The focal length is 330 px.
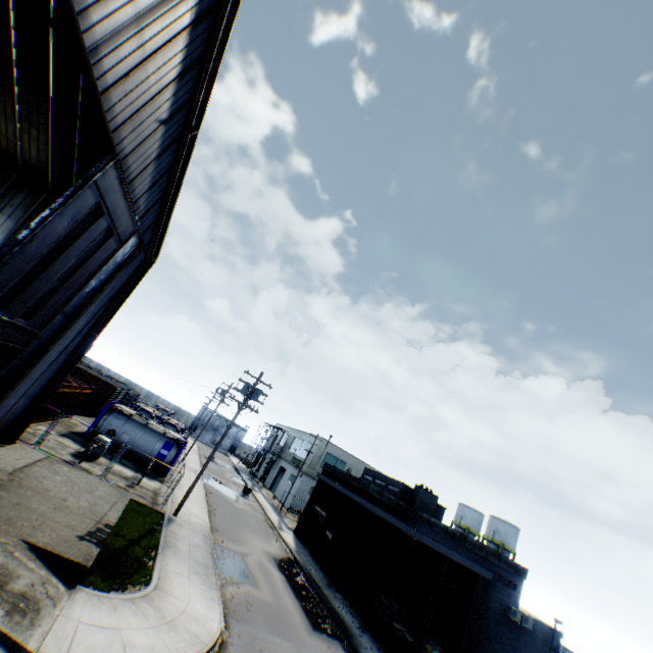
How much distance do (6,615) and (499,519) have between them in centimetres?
5580

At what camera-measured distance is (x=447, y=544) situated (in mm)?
22172

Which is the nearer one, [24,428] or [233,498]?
[24,428]

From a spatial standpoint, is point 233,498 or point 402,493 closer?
point 402,493

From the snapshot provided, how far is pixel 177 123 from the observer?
11898mm

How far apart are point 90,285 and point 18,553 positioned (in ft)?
30.2

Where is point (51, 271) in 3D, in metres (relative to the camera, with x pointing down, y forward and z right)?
(-1.72, 10.30, -8.68)

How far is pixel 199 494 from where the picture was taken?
2703 centimetres

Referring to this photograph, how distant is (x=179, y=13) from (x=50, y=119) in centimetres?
940

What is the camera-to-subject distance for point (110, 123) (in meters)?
8.93

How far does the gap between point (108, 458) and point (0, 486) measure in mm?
12640

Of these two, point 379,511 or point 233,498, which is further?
point 233,498

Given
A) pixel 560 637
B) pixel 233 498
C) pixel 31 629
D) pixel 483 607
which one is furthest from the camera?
pixel 233 498

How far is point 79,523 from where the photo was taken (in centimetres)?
1205

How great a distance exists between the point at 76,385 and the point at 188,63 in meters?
23.6

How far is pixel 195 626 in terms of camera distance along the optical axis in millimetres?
10953

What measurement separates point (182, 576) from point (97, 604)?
14.9ft

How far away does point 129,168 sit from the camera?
35.9ft

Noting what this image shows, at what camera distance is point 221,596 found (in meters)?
14.1

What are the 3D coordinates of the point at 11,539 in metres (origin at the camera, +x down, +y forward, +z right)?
(6.13, 9.41, -9.07)

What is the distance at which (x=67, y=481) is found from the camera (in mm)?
14938

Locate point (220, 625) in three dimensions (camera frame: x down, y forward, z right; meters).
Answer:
(10.78, 11.75, -3.80)

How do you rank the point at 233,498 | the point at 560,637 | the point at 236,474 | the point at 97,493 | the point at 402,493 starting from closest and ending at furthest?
the point at 97,493 < the point at 560,637 < the point at 402,493 < the point at 233,498 < the point at 236,474
